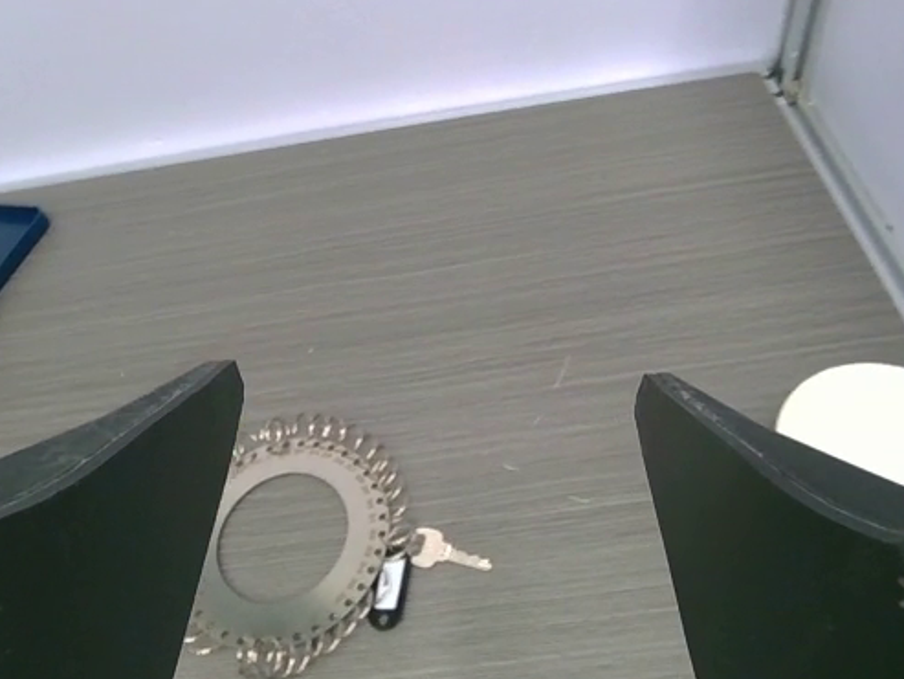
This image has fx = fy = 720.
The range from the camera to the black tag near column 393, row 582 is 16.6in.
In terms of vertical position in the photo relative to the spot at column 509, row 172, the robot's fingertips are further down.
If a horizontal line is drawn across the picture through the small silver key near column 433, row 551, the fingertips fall above it.
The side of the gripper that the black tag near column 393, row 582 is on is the left.
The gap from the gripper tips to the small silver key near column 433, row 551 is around 12.2in.
